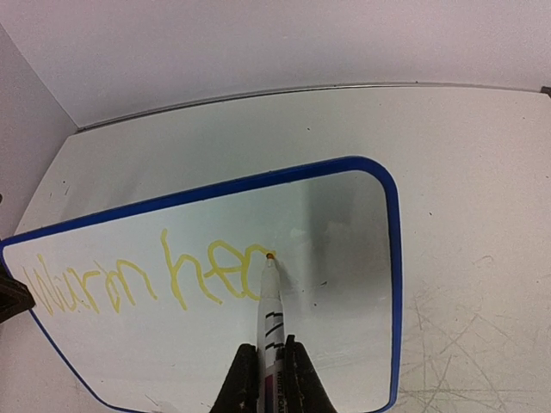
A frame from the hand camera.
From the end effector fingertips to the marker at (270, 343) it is 0.9 cm.
